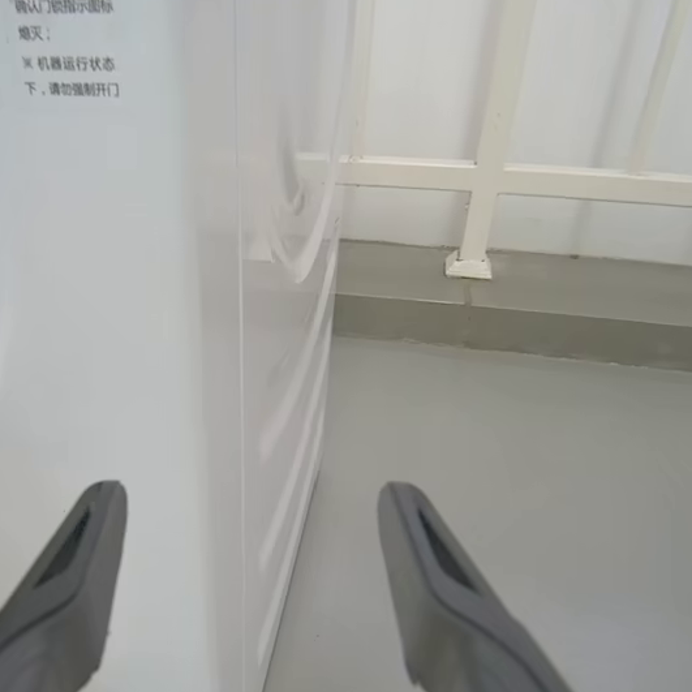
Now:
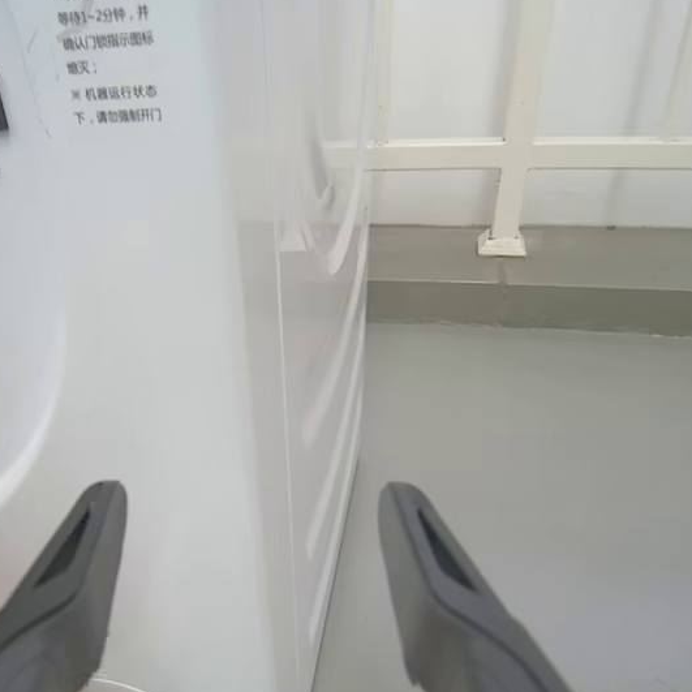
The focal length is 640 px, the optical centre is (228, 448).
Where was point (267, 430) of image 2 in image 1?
[222, 437]
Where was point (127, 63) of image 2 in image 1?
[83, 31]
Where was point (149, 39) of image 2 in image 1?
[108, 7]
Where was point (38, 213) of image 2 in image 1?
out of view
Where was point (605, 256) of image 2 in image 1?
[567, 283]
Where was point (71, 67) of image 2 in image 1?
[22, 31]
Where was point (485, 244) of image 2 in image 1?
[452, 265]
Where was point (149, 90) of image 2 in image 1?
[106, 63]
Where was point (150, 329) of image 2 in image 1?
[100, 321]
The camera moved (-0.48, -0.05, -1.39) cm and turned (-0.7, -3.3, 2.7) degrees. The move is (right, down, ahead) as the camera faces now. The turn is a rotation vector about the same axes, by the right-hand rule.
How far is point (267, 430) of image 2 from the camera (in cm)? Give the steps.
Match in image 1: (222, 437)
Lens distortion: small
Corrected for the turn = (222, 437) rotated by (0.7, 3.3, -2.7) degrees = (258, 429)
Parallax in x = 258 − 267 = -9 px, too small to triangulate
Depth by eye ≈ 27.9 cm
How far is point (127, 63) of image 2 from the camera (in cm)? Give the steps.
Match in image 1: (83, 31)
Lens distortion: small
Corrected for the turn = (83, 31) rotated by (0.7, 3.3, -2.7) degrees = (101, 31)
Parallax in y = 31 − 63 = -32 px
Pixels from centre = 31 − 448 = -417 px
Depth = (focal length × move down − pixels from centre × move ahead) ÷ parallax = (640 × (-0.05) − (-417) × (-1.39)) ÷ (-32) = (-32 − 579.63) ÷ (-32) = -611.63 ÷ (-32) = 19.1 cm
